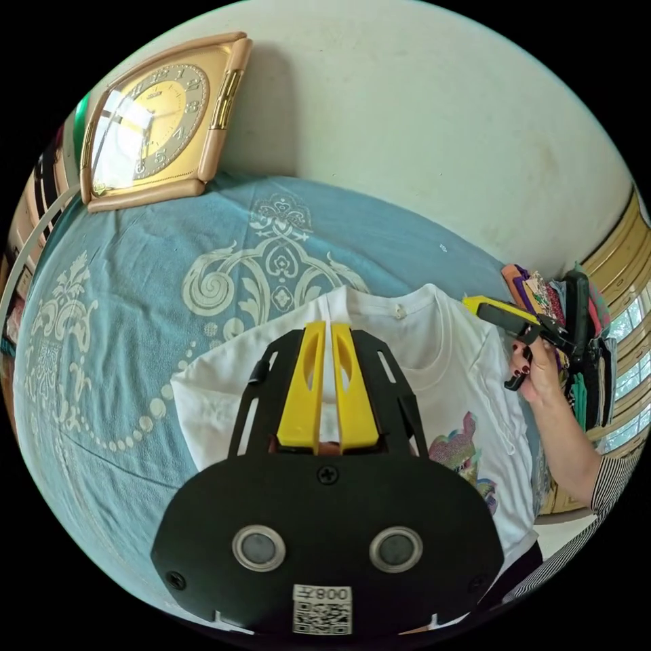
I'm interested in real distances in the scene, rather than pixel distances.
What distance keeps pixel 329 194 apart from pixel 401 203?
0.302 metres

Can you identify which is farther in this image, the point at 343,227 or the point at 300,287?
the point at 343,227

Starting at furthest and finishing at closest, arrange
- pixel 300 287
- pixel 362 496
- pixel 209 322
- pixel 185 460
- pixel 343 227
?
1. pixel 343 227
2. pixel 300 287
3. pixel 209 322
4. pixel 185 460
5. pixel 362 496

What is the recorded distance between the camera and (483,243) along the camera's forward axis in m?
0.733

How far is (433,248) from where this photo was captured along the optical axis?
1.670 feet

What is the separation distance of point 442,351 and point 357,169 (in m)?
0.579

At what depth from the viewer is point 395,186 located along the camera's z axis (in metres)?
0.520

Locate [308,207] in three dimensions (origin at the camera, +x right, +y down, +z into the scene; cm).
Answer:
(-5.2, -29.9, 40.6)

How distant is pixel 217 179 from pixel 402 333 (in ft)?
1.955

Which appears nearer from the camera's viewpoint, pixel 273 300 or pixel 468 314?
pixel 273 300

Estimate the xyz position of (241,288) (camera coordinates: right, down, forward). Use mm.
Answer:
(-136, -64, 272)

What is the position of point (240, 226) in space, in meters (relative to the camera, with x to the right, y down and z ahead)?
(-0.177, -0.204, 0.321)

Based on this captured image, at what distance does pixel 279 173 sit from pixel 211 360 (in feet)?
1.895

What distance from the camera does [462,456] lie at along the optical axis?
0.844ft

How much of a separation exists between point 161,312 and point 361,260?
0.370 m

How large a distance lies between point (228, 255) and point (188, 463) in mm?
316

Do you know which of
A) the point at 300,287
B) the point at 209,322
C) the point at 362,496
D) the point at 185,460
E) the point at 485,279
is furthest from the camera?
the point at 485,279

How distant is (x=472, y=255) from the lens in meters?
0.640

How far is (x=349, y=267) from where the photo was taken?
0.355m

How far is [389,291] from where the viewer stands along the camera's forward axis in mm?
360

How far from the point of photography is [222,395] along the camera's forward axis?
0.189 m

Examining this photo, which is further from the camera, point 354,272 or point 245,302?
point 354,272

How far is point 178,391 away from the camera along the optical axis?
0.167 meters
